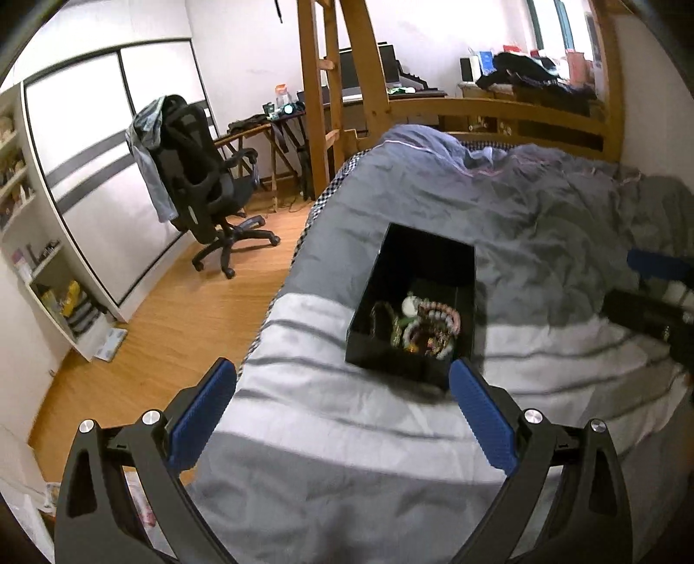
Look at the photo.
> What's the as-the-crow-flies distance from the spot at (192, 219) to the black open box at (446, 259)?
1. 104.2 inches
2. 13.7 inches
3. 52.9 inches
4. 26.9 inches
3
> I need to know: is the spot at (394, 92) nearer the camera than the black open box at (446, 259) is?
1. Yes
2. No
2
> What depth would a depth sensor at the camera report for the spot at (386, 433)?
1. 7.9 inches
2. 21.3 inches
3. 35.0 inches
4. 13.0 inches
1
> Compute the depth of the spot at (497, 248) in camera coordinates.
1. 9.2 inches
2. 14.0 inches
2
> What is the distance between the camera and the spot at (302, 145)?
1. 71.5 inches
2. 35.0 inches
1
